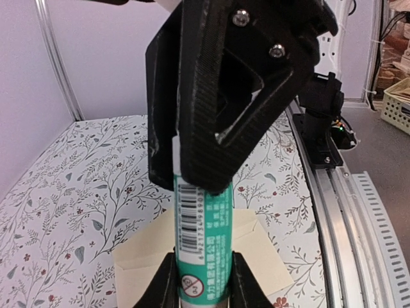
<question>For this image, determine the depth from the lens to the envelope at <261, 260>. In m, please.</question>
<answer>Around 0.253 m.</answer>
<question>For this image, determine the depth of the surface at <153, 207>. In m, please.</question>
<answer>Around 0.350 m.</answer>
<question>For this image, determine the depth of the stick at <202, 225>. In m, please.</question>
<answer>Around 0.072 m.</answer>
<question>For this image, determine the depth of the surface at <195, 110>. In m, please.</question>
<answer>Around 0.065 m.</answer>
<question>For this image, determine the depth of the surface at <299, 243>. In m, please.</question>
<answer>Around 0.262 m.</answer>
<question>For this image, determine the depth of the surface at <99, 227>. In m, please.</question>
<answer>Around 0.325 m.</answer>
